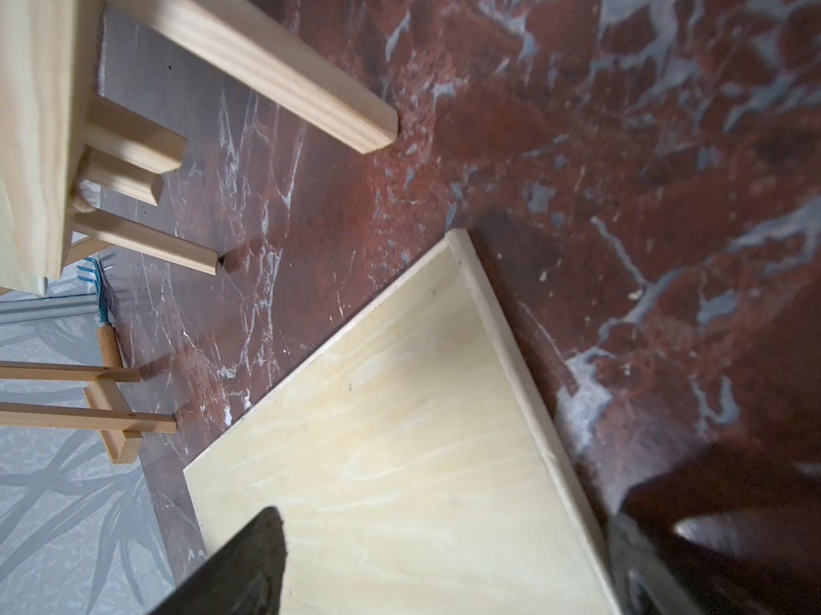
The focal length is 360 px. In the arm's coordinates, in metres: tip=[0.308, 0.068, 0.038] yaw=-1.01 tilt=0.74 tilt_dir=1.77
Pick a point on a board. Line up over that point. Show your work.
Board: pixel (399, 448)
Spot straight below the gripper: (491, 481)
Error right in the image ≈ -0.042 m
Error up in the image ≈ -0.005 m (measured parallel to the ground, though from here the point appears above the landing spot)
Image right, in the arm's axes = (cos(yaw), sin(yaw)) = (cos(-1.01), sin(-1.01)) = (0.532, -0.847)
Image up, in the arm's axes = (-sin(yaw), cos(yaw)) = (0.847, 0.532)
Move = error right · image right + error up · image up = -0.042 · (0.532, -0.847) + (-0.005) · (0.847, 0.532) = (-0.027, 0.033) m
Target = tip + move = (0.308, 0.068) + (-0.027, 0.033) = (0.281, 0.101) m
Distance to move = √((-0.027)² + 0.033²) = 0.043 m
Lined up to begin with (within 0.02 m)? 0.043 ≥ 0.02, so no
